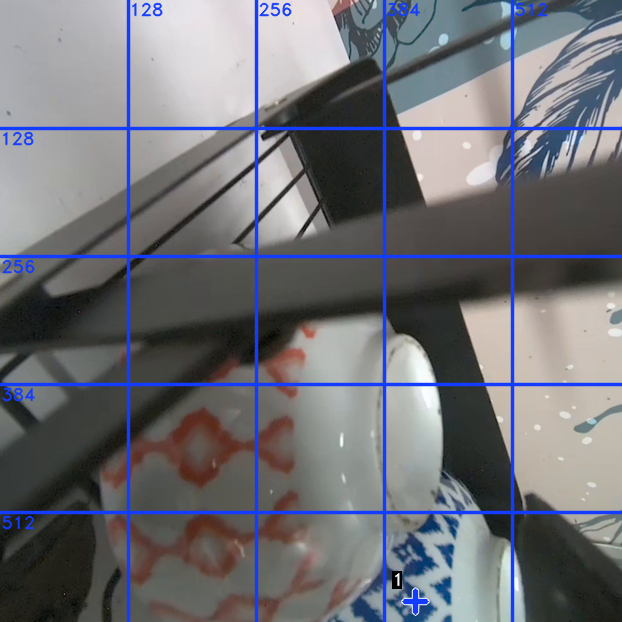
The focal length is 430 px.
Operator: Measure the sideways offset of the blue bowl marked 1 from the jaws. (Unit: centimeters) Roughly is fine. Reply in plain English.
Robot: To line the gripper up with the blue bowl marked 1, it needs to move 4 centimeters to the right.
